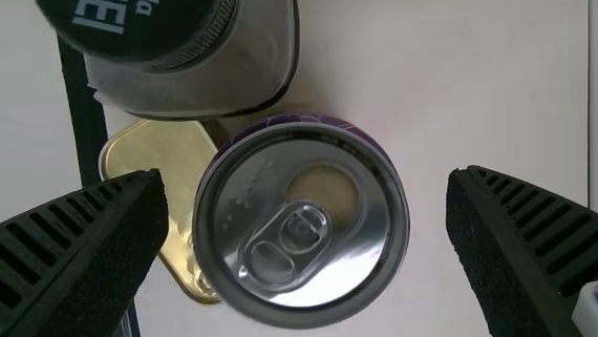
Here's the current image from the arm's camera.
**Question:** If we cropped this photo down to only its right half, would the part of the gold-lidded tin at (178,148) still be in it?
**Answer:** no

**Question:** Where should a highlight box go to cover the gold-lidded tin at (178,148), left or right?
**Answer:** left

